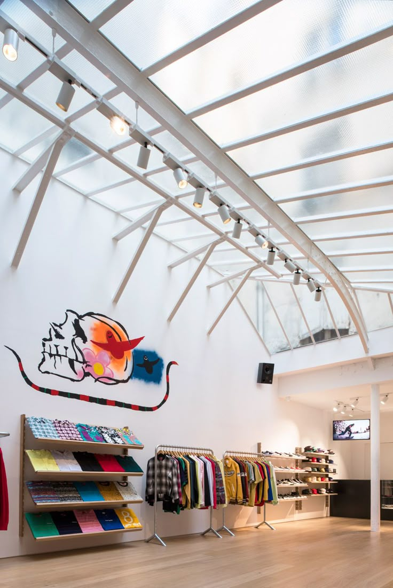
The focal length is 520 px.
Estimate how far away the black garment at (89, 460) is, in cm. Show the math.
Edges: (73, 453), (102, 470)
Real size ~ 44.1 cm
Size in pixels = sqrt((102 - 73)**2 + (470 - 453)**2) = 34 px
Distance from the camera = focal length * real size / size in pixels = 520 * 44.1 / 34 = 674.5 cm
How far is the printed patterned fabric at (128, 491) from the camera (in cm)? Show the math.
Edges: (115, 483), (142, 501)
Real size ~ 44.3 cm
Size in pixels = sqrt((142 - 115)**2 + (501 - 483)**2) = 32 px
Distance from the camera = focal length * real size / size in pixels = 520 * 44.3 / 32 = 719.9 cm
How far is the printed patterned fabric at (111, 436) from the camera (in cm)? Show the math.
Edges: (97, 427), (125, 444)
Real size ~ 43.9 cm
Size in pixels = sqrt((125 - 97)**2 + (444 - 427)**2) = 33 px
Distance from the camera = focal length * real size / size in pixels = 520 * 43.9 / 33 = 691.8 cm
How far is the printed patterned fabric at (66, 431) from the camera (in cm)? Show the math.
Edges: (53, 421), (83, 439)
Real size ~ 43.8 cm
Size in pixels = sqrt((83 - 53)**2 + (439 - 421)**2) = 35 px
Distance from the camera = focal length * real size / size in pixels = 520 * 43.8 / 35 = 650.7 cm
